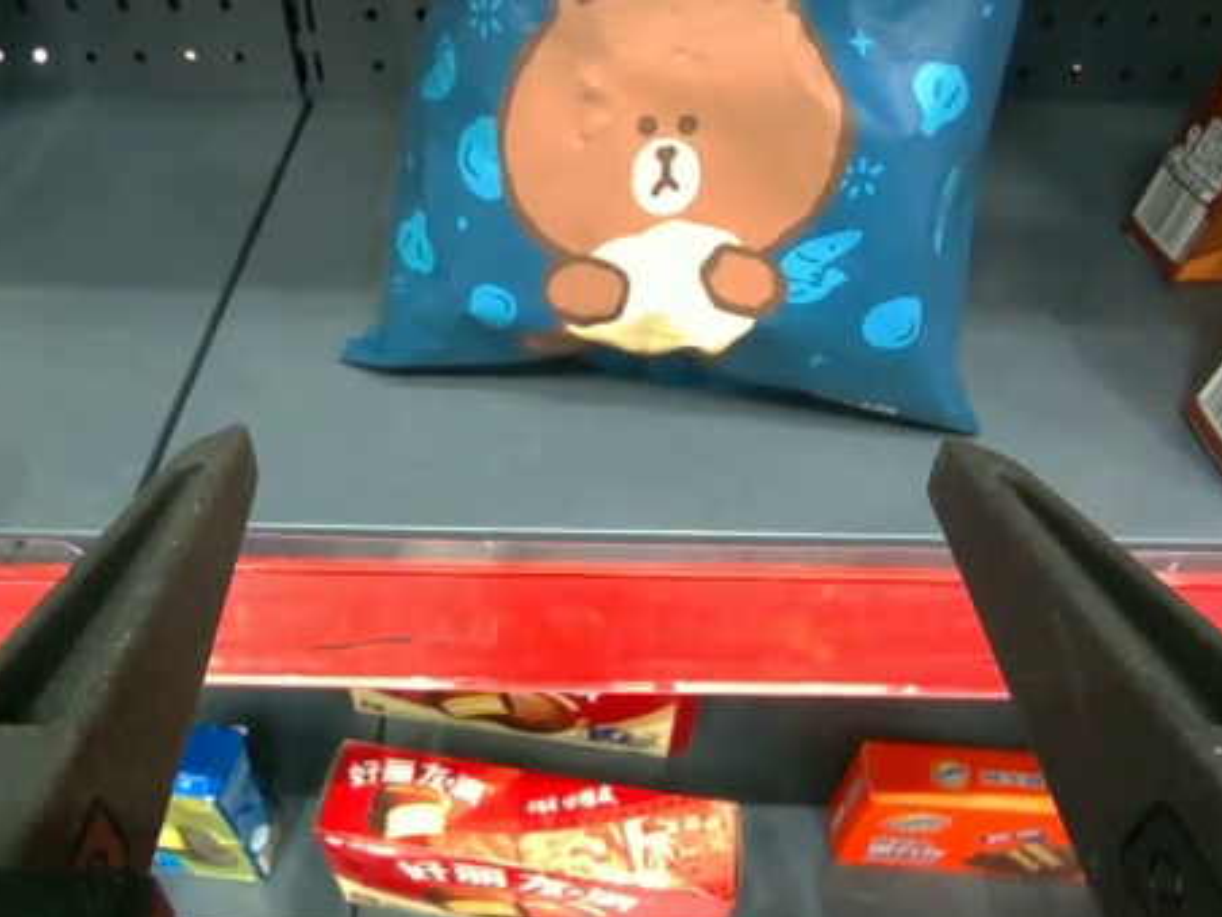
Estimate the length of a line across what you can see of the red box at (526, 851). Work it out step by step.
Physical size ≈ 25.3 cm
Opposite edges: (320, 819), (740, 885)
Apparent size = √((740 − 320)² + (885 − 819)²) = 425 px
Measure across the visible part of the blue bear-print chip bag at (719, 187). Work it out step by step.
Physical size ≈ 16.1 cm
Opposite edges: (406, 154), (973, 214)
Apparent size = √((973 − 406)² + (214 − 154)²) = 570 px
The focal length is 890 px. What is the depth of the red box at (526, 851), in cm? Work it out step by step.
Depth = focal length × physical size ÷ apparent size = 890 × 25.3 ÷ 425 = 53.0 cm
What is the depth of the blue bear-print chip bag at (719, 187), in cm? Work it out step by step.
Depth = focal length × physical size ÷ apparent size = 890 × 16.1 ÷ 570 = 25.1 cm
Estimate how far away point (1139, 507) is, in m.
0.28
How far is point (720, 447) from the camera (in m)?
0.29
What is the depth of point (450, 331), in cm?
27.9
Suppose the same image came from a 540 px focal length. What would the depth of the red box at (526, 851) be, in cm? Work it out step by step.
Depth = focal length × physical size ÷ apparent size = 540 × 25.3 ÷ 425 = 32.1 cm
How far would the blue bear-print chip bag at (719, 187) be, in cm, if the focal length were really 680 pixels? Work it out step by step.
Depth = focal length × physical size ÷ apparent size = 680 × 16.1 ÷ 570 = 19.2 cm
